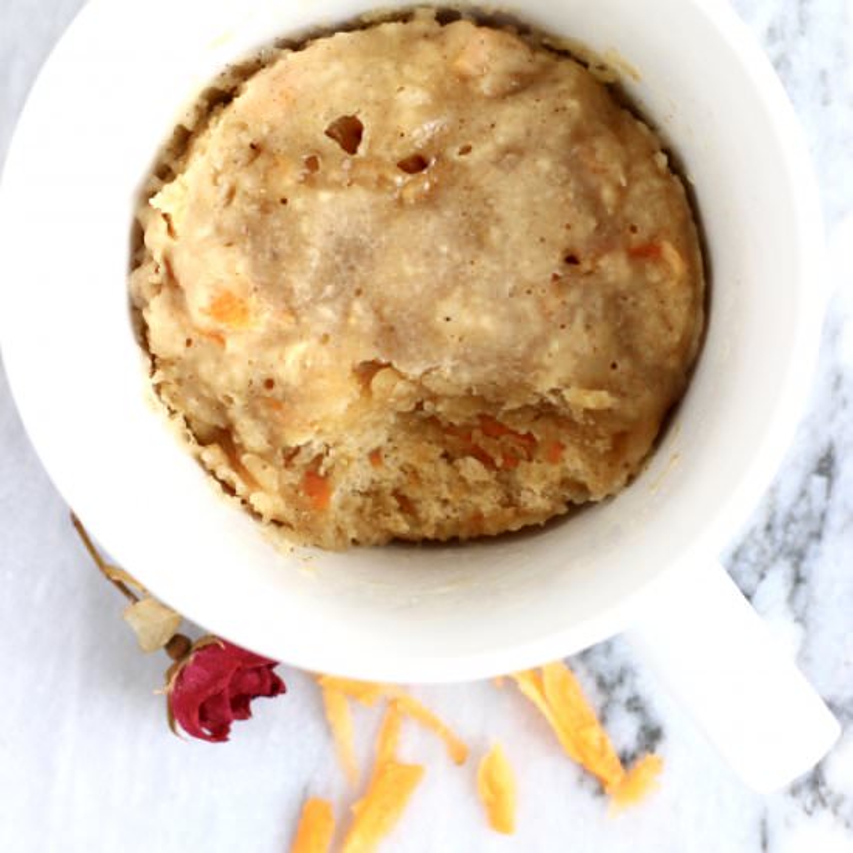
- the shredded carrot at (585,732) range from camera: 33.9 cm
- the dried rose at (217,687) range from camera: 32.7 cm
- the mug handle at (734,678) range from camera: 28.6 cm
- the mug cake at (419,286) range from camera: 28.1 cm
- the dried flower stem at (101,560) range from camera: 33.3 cm
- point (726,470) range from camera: 26.6 cm
